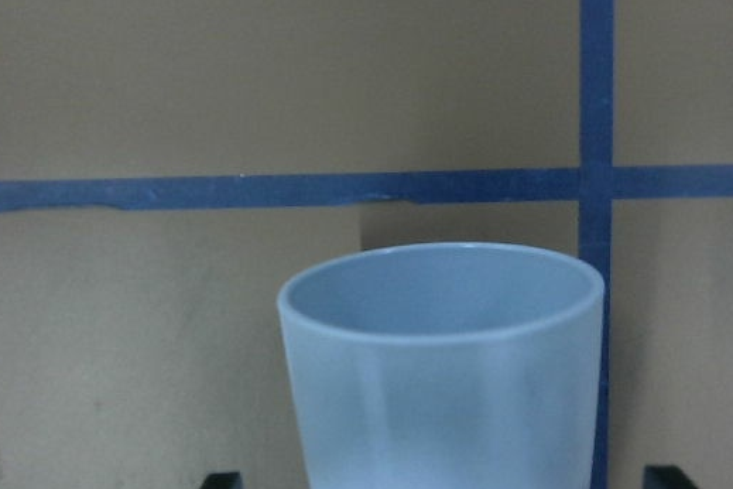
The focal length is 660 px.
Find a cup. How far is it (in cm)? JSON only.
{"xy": [445, 359], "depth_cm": 13.1}
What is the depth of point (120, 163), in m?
0.200
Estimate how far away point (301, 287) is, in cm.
18.2
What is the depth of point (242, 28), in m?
0.194
